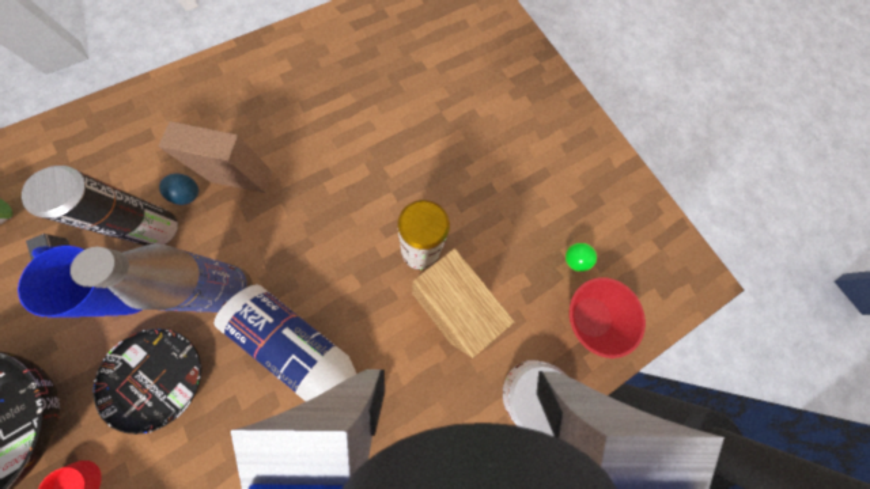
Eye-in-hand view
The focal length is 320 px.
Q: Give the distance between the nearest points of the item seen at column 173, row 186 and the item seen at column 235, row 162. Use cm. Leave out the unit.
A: 1.1
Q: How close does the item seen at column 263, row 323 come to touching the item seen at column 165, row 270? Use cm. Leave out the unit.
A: 1.1
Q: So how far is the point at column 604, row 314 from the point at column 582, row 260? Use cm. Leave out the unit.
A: 8.5
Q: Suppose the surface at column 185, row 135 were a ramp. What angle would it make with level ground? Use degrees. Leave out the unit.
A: 0
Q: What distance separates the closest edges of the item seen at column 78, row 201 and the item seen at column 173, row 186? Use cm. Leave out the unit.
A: 1.1
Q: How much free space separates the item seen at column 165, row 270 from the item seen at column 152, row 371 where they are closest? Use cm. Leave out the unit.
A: 3.7
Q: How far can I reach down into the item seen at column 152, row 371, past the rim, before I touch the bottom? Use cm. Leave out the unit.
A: 1.4
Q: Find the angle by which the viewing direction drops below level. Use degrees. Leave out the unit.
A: 76
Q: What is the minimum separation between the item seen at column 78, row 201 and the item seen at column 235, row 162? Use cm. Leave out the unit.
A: 6.2
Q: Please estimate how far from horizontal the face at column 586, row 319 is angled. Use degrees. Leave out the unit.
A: 0
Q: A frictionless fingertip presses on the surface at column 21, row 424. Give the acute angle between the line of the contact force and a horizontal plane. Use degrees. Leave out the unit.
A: 90
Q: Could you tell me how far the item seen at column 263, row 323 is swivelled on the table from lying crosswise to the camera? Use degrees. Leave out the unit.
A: 37
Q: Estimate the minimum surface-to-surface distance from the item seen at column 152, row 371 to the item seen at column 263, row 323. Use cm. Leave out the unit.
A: 4.2
